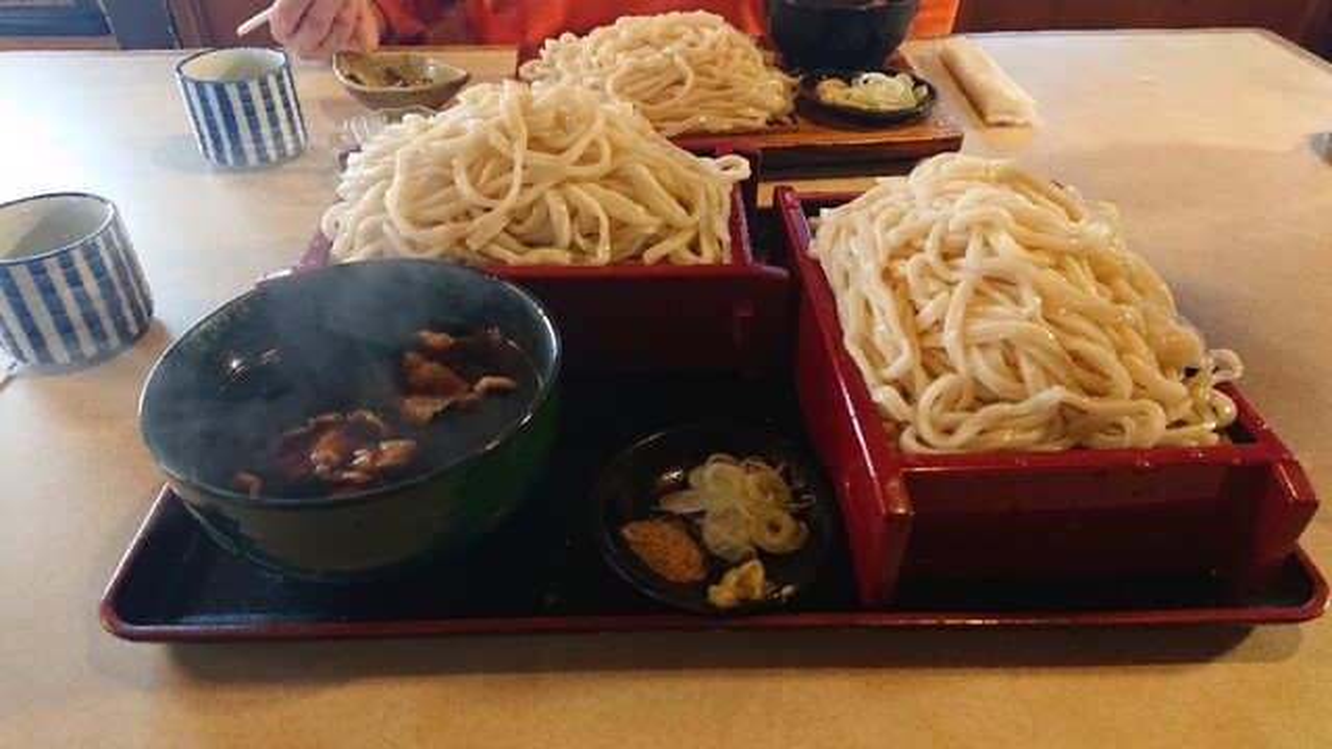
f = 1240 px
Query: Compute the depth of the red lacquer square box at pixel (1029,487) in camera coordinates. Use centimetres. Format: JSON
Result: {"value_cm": 39.3}
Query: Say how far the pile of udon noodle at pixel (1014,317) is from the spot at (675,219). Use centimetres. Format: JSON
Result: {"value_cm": 15.1}
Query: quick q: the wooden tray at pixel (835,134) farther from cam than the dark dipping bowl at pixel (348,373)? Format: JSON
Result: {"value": true}
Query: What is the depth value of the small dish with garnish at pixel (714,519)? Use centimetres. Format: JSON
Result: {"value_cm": 42.9}
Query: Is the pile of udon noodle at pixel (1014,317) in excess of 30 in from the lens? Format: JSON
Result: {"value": false}
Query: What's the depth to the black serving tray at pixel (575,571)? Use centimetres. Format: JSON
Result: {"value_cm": 42.0}
